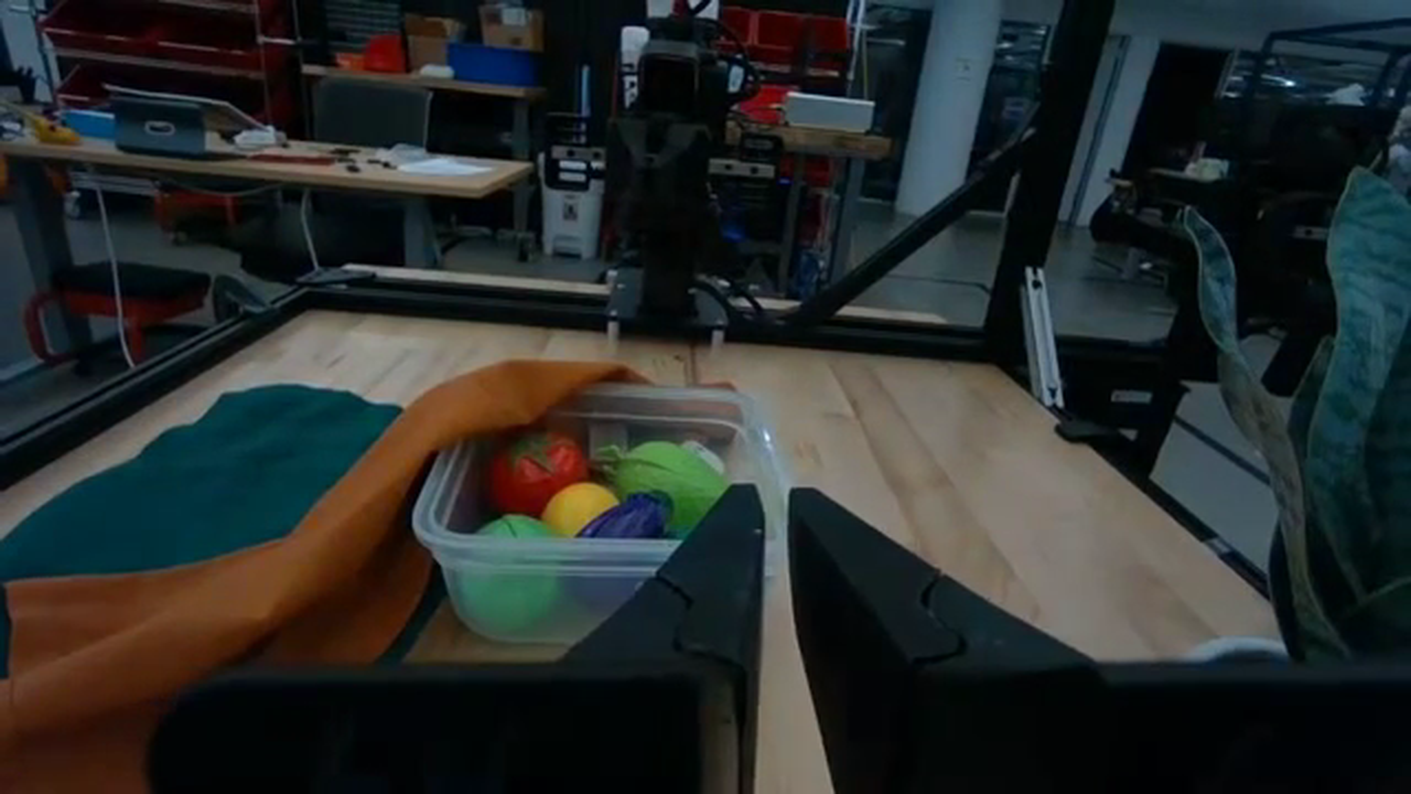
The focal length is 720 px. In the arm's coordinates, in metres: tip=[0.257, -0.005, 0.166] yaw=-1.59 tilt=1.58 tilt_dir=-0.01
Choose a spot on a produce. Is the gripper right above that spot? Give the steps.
Produce: pixel (653, 470)
Spot straight below the gripper: below the picture
Error right in the picture ≈ -0.029 m
Error up in the picture ≈ 0.259 m
Picture right, in the arm's axes = (cos(yaw), sin(yaw)) = (cos(-1.59), sin(-1.59)) = (-0.019, -1.000)
Picture up, in the arm's axes = (-sin(yaw), cos(yaw)) = (1.000, -0.019)
Move = error right · picture right + error up · picture up = -0.029 · (-0.019, -1.000) + 0.259 · (1.000, -0.019) = (0.260, 0.024) m
Goal = tip + move = (0.257, -0.005) + (0.260, 0.024) = (0.517, 0.019) m
Length of the move = √(0.260² + 0.024²) = 0.261 m
Lined up (within 0.02 m)? 0.261 ≥ 0.02, so no
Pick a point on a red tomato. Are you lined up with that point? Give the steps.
Red tomato: pixel (541, 464)
Spot straight below the gripper: below the picture
Error right in the picture ≈ -0.089 m
Error up in the picture ≈ 0.253 m
Picture right, in the arm's axes = (cos(yaw), sin(yaw)) = (cos(-1.59), sin(-1.59)) = (-0.019, -1.000)
Picture up, in the arm's axes = (-sin(yaw), cos(yaw)) = (1.000, -0.019)
Move = error right · picture right + error up · picture up = -0.089 · (-0.019, -1.000) + 0.253 · (1.000, -0.019) = (0.255, 0.084) m
Goal = tip + move = (0.257, -0.005) + (0.255, 0.084) = (0.512, 0.079) m
Length of the move = √(0.255² + 0.084²) = 0.268 m
Lined up (within 0.02 m)? 0.268 ≥ 0.02, so no
